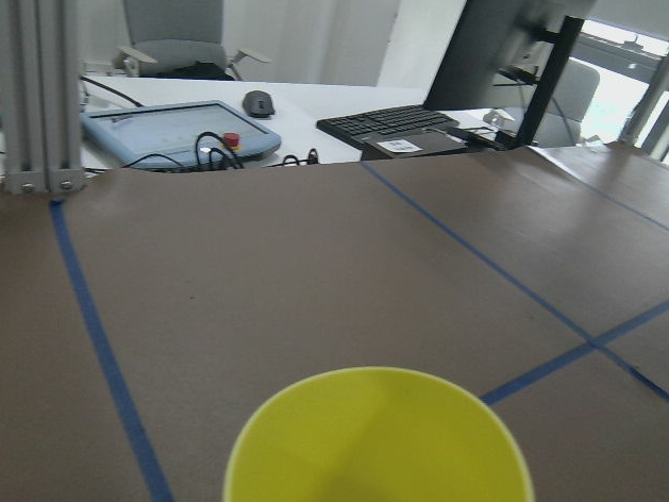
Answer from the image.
The photo places the surface at <200, 438> at a depth of 299 millimetres.
Measured from the camera, the surface at <632, 287> is 577 millimetres away.
The estimated distance from the surface at <407, 102> to the surface at <336, 212> is 884 millimetres.
Subtracting the depth of the surface at <214, 177> from that of the surface at <650, 111> gives 480 millimetres.
Between the surface at <336, 212> and the surface at <659, 367>, the one lying at greater depth is the surface at <336, 212>.
The distance from the camera to the surface at <407, 102> is 1359 millimetres.
